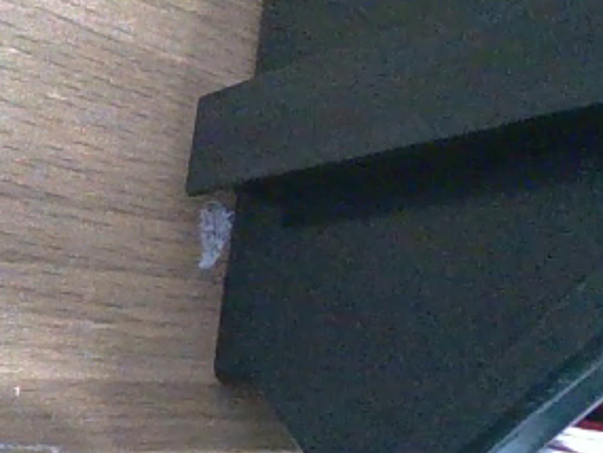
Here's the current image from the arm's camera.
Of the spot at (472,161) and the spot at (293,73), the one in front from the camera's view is the spot at (472,161).
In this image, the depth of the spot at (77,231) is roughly 4.2 inches.
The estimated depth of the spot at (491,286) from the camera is 3.0 inches.
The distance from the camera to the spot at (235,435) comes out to 4.8 inches.
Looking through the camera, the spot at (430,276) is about 3.3 inches away.
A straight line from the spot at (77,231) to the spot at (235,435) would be 1.5 inches long.
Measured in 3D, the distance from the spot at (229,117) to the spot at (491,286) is 2.0 inches.
